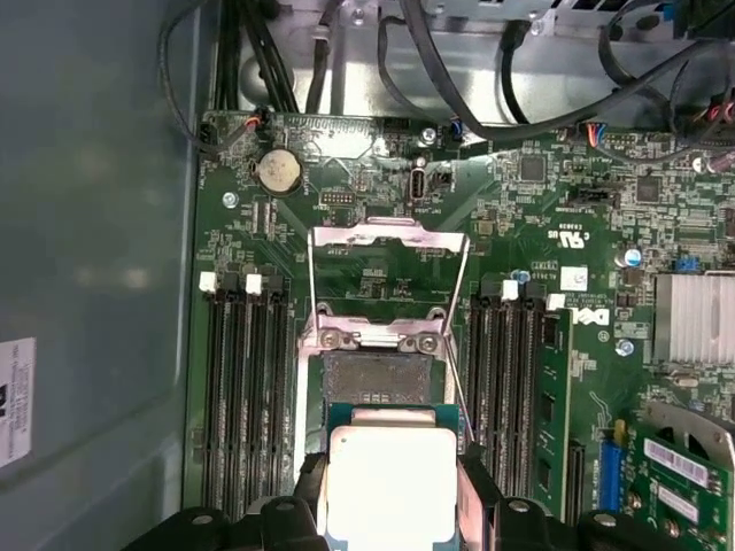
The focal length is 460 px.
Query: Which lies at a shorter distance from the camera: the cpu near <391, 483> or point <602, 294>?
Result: Going with the cpu near <391, 483>.
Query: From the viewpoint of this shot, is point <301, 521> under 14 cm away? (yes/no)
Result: yes
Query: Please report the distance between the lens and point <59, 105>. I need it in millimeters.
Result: 121 mm.
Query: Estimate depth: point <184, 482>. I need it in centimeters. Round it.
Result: The depth is 22 cm.
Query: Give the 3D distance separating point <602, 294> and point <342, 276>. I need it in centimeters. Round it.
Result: 13 cm or so.
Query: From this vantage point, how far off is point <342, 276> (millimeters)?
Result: Around 220 mm.
